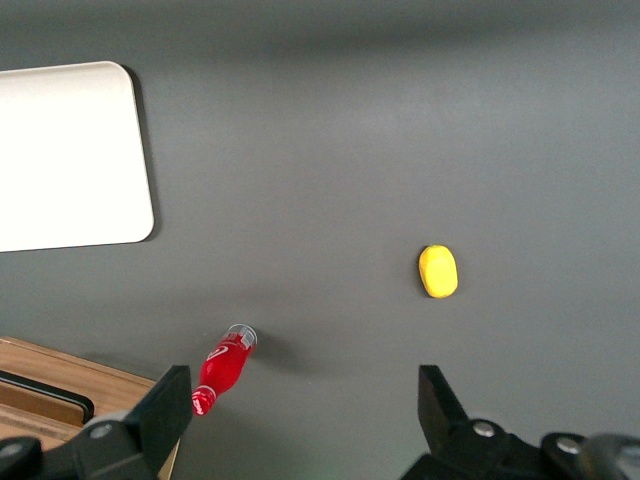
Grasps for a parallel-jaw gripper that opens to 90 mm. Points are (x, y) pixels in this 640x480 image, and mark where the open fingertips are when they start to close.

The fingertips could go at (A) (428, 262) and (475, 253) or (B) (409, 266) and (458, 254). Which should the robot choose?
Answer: B

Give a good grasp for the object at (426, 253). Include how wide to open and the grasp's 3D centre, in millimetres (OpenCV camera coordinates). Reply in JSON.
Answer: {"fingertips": [[412, 272], [458, 265]], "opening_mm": 71, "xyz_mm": [170, 43, 592]}

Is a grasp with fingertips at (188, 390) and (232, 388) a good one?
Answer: Yes

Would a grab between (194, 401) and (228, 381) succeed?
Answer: Yes

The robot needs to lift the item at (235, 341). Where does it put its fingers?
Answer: [[198, 374], [228, 398]]

